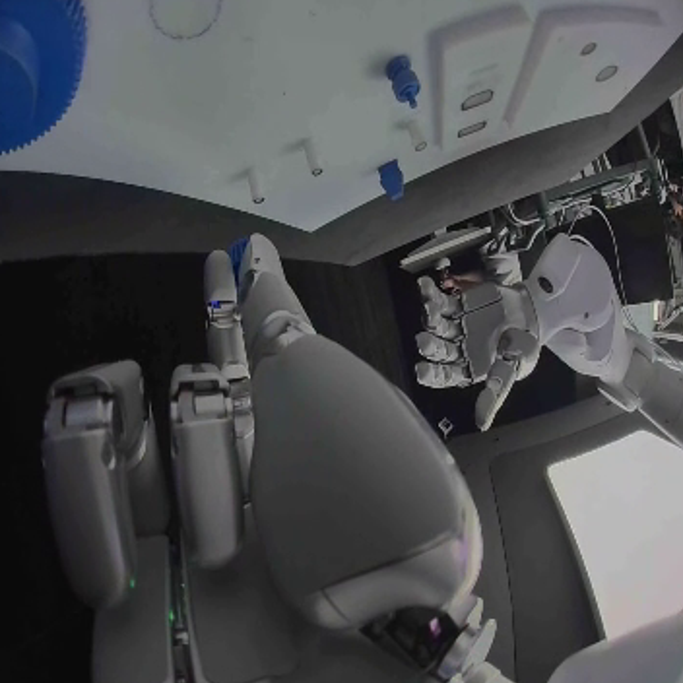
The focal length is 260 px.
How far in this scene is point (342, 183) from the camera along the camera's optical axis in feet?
0.752

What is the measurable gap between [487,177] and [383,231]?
205 mm

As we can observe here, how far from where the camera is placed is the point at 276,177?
0.178 m

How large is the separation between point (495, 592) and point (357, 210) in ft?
6.714

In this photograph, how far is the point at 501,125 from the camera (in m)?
0.180

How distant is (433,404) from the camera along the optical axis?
3146 mm

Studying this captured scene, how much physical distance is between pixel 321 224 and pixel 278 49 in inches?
9.16

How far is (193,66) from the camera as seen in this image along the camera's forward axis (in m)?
0.070

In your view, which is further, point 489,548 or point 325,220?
point 489,548

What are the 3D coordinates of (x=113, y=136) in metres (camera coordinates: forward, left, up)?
(0.075, 0.100, 0.076)

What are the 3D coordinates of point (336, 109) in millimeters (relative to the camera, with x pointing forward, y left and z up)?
(131, 0, 109)

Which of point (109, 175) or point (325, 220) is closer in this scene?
point (109, 175)

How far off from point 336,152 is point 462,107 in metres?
0.095

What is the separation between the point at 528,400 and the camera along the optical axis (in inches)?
112.61

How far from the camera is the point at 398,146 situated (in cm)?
19.3

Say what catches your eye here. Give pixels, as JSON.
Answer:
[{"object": "gear", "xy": [0, 49]}]

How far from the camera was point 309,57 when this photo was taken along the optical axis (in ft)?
0.295

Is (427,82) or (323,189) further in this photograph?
(323,189)
